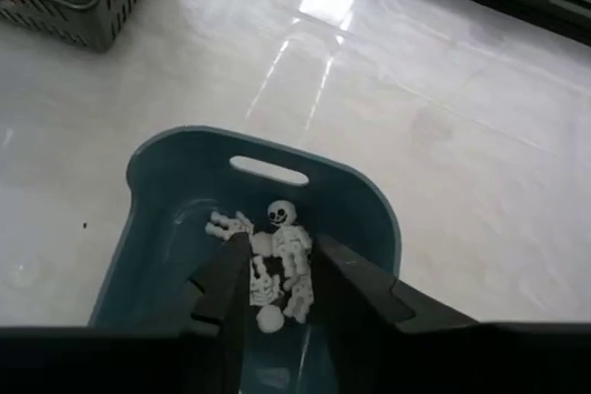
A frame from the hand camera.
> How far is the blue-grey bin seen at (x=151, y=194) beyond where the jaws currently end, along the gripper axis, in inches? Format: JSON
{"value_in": 1.8}
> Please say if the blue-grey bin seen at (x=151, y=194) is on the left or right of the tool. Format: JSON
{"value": "left"}
